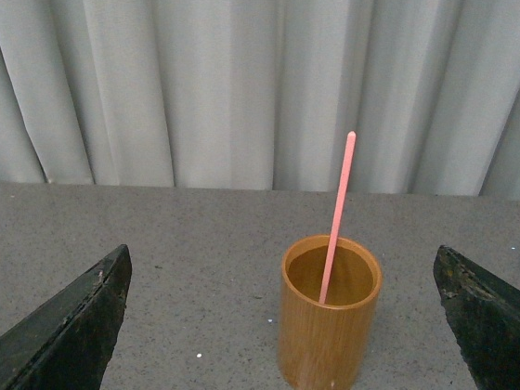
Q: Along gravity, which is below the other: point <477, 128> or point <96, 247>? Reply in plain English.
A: Point <96, 247> is lower.
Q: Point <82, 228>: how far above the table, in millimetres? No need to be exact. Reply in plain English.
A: It's 0 mm up.
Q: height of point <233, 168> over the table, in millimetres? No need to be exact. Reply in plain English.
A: Its height is 42 mm.
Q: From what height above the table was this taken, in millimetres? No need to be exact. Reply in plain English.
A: It's 354 mm up.
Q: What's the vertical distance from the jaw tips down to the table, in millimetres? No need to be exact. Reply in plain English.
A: The drop is 283 mm.
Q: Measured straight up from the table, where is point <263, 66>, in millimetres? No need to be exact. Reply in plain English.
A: It's 207 mm up.
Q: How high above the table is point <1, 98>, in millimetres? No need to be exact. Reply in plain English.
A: Its height is 156 mm.
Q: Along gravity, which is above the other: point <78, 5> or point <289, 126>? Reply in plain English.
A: It's point <78, 5>.
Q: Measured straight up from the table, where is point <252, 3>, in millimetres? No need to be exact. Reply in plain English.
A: Its height is 291 mm.
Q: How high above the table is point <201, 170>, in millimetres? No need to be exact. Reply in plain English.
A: It's 27 mm up.
